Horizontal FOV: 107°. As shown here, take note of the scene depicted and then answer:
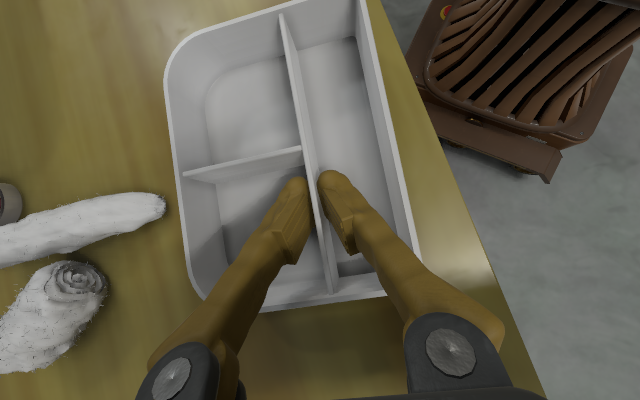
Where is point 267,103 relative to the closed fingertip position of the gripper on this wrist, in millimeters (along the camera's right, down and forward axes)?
(-34, -61, 22)

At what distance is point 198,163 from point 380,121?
108 millimetres

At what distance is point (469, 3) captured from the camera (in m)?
0.626

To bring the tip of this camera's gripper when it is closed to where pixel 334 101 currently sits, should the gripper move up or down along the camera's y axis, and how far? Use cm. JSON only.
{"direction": "up", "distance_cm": 5.9}

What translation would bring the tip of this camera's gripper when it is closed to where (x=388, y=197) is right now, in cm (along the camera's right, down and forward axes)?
(4.1, 0.2, 0.5)

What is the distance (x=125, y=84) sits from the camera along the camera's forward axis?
0.586 feet

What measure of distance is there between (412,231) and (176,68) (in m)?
0.154

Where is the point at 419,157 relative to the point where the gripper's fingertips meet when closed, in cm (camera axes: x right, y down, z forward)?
(6.1, -2.2, 0.8)

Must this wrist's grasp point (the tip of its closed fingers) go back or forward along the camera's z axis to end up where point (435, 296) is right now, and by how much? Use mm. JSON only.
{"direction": "back", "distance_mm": 74}

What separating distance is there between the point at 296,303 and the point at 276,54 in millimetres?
150

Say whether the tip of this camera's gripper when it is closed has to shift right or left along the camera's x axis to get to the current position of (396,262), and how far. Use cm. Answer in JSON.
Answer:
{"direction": "right", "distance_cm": 2.4}

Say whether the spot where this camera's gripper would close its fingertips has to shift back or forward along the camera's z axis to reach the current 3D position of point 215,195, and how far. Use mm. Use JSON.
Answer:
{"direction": "forward", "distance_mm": 19}

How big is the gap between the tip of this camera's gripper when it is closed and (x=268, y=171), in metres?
0.037

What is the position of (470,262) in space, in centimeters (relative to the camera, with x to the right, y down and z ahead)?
(8.6, 3.6, 13.6)

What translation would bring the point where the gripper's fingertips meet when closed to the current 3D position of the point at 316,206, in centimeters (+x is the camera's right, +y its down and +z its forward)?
(-0.1, 0.6, -2.0)

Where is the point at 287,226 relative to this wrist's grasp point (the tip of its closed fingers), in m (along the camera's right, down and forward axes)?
(-0.013, 0.014, -0.033)

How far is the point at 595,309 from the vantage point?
757 millimetres

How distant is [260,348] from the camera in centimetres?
15.1

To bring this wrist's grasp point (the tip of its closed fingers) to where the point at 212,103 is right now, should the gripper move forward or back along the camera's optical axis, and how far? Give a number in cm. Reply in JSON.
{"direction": "forward", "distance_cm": 2.8}

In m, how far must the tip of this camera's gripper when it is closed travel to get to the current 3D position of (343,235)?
0.042
